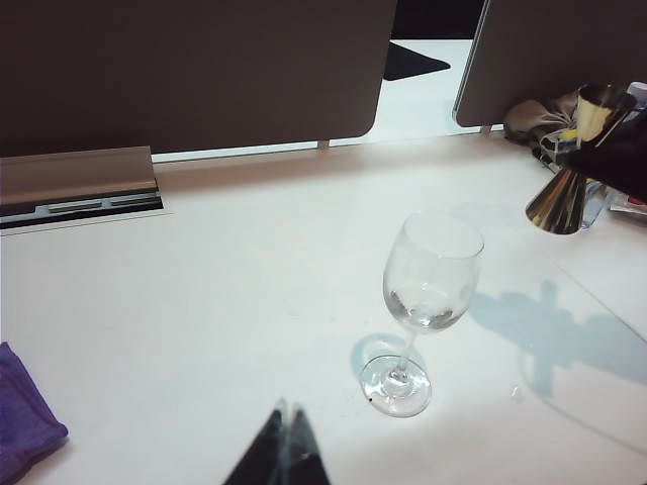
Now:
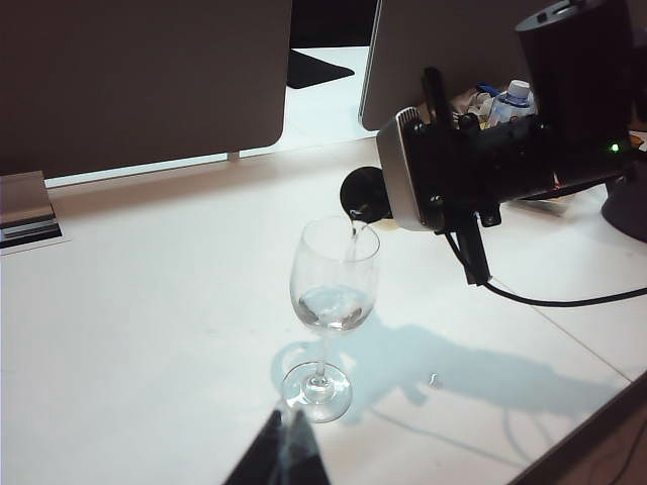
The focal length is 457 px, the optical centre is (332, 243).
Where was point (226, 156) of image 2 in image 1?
[317, 144]
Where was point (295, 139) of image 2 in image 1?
[385, 131]
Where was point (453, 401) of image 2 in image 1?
[537, 416]
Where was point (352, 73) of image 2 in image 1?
[448, 66]
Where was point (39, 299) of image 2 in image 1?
[143, 265]
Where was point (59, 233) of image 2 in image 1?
[160, 206]
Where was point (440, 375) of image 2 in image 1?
[523, 388]
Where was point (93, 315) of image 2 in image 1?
[189, 285]
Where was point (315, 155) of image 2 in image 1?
[405, 148]
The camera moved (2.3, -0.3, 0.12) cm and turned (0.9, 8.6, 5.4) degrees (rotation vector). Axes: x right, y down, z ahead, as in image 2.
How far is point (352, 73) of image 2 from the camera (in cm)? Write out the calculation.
In image 1: (448, 66)
Lens distortion: small
Without the rotation = (448, 66) rotated by (-0.9, -8.6, -5.4) degrees = (361, 72)
Disparity in x = 361 − 352 = 9 px, too small to triangulate
Estimated depth ≈ 148.8 cm
